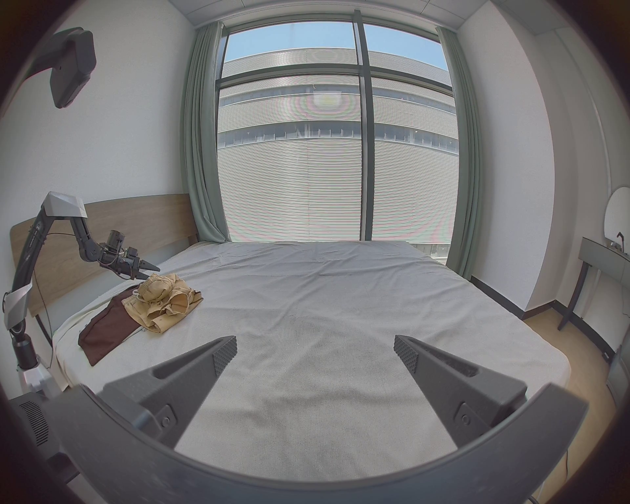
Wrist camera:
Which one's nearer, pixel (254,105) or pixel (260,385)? pixel (260,385)
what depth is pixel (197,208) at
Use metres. 1.30
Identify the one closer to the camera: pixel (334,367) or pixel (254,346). pixel (334,367)
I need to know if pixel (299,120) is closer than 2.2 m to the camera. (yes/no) Yes.
